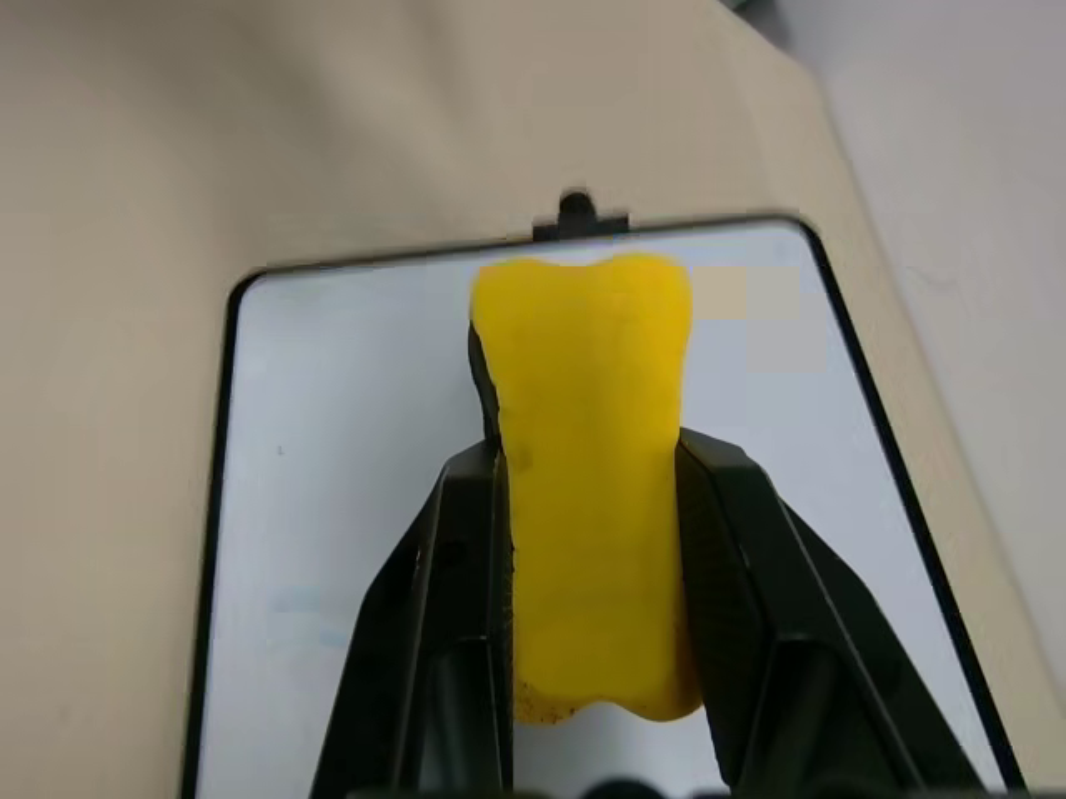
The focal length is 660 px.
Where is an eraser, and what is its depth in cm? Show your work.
Position in the image: (592, 501)
Edges: (581, 264), (590, 704)
Apparent span = √((590 - 581)² + (704 - 264)²) = 440 px
Physical span ≈ 6.3 cm
Distance = focal length × physical span / apparent span = 660 × 6.3 / 440 = 9.4 cm
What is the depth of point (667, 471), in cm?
9.1
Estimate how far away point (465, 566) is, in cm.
6.8
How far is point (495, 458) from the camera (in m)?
0.090
